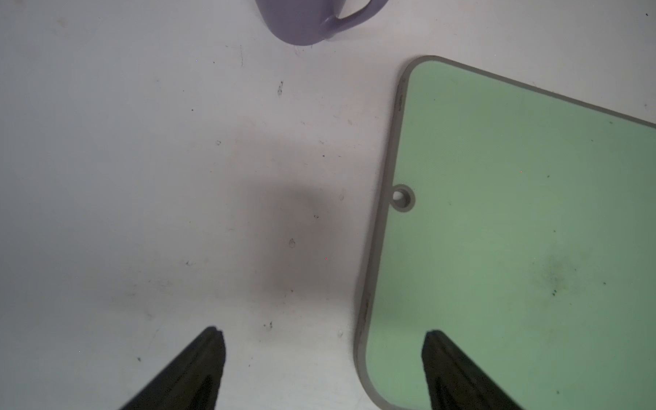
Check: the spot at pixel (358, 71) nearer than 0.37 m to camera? yes
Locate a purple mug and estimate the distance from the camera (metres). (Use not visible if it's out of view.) (309, 14), 0.165 m
